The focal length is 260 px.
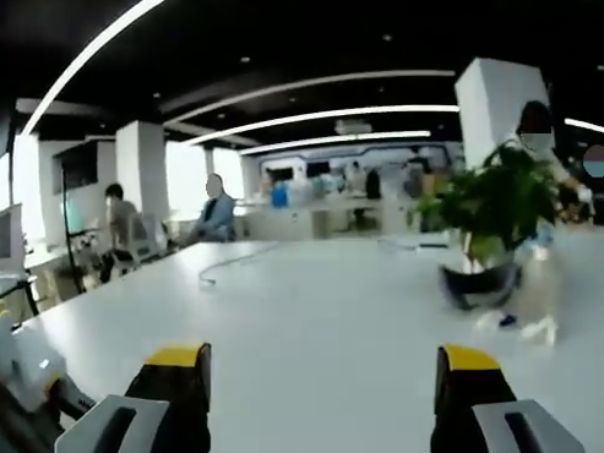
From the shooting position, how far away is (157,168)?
377.7cm

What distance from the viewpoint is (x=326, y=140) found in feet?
14.193

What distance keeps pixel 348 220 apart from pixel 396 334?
3400 millimetres

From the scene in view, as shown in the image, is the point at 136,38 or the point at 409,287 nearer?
the point at 409,287

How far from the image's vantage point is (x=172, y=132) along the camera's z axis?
4.228 metres

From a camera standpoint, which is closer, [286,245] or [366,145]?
[286,245]

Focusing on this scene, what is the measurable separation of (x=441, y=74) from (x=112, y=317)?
12.365ft

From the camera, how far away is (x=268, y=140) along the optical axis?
4546mm

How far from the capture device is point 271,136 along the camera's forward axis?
177.59 inches

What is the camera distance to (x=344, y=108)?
3.981m

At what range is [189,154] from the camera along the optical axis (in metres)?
4.525

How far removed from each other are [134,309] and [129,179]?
3.875m

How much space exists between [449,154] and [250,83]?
11.282 ft

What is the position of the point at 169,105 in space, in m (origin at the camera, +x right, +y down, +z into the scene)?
(-2.045, -1.811, 3.266)

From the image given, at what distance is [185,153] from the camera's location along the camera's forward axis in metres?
4.460

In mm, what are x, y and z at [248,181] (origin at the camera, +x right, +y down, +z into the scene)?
(-968, -793, 4518)

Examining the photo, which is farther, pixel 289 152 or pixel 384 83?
pixel 289 152

